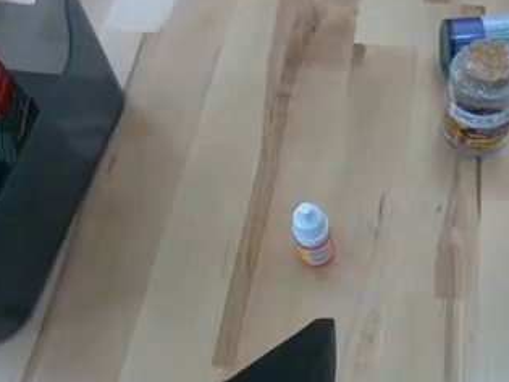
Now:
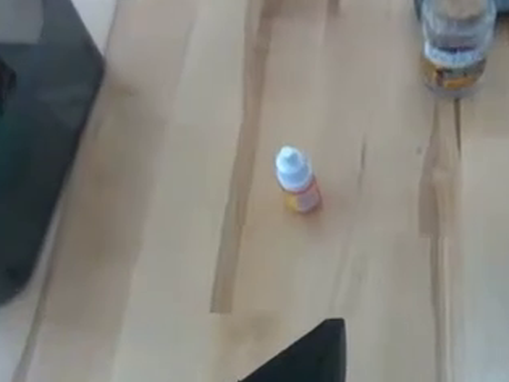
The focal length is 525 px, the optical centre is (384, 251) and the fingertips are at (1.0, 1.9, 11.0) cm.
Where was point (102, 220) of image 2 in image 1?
[109, 260]
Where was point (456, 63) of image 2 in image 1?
[482, 125]
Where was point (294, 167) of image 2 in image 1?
[310, 223]
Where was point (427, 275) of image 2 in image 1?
[441, 341]
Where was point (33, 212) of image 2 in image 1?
[39, 249]
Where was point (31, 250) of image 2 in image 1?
[34, 288]
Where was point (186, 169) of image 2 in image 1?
[199, 212]
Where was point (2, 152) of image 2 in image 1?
[15, 184]
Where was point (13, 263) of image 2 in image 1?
[13, 300]
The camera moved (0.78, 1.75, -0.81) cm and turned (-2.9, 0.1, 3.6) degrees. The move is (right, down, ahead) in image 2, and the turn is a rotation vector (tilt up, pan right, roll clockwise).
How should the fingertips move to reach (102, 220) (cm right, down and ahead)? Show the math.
Match in image 1: (109, 260)
Lens distortion: small
With the camera's turn undone = (109, 260) rotated by (2.9, -0.1, -3.6) degrees = (108, 251)
Disparity in y = 251 - 220 = 31 px
Pixels from centre = 251 - 251 = 0 px
Depth = (focal length × move down - pixels from centre × move ahead) / disparity = (525 × 1.75 - 0 × (-0.81)) / 31 = (918.75 - 0) / 31 = 918.75 / 31 = 29.6 cm
Right of the camera = (x - centre x) × depth / focal length = (102 - 384) × 29.6 / 525 = -15.9 cm
Down from the camera = (y - centre y) × depth / focal length = (220 - 251) × 29.6 / 525 = -1.7 cm
From the fingertips = (right, down, depth) - fingertips = (-15.9, -1.7, 29.6) - (1.0, 1.9, 11.0) = (-16.9, -3.6, 18.6) cm
Between the fingers? no
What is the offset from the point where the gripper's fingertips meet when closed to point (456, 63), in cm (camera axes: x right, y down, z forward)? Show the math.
Match in image 1: (482, 125)
Lens distortion: small
With the camera's turn undone = (482, 125) rotated by (2.9, -0.1, -3.6) degrees = (473, 91)
Disparity in y = 91 - 63 = 28 px
Pixels from centre = 91 - 251 = -160 px
Depth = (focal length × move down - pixels from centre × move ahead) / disparity = (525 × 1.75 - (-160) × (-0.81)) / 28 = (918.75 - 129.6) / 28 = 789.15 / 28 = 28.2 cm
Right of the camera = (x - centre x) × depth / focal length = (456 - 384) × 28.2 / 525 = 3.9 cm
Down from the camera = (y - centre y) × depth / focal length = (63 - 251) × 28.2 / 525 = -10.1 cm
From the fingertips = (right, down, depth) - fingertips = (3.9, -10.1, 28.2) - (1.0, 1.9, 11.0) = (2.9, -12.0, 17.2) cm
Between the fingers? no
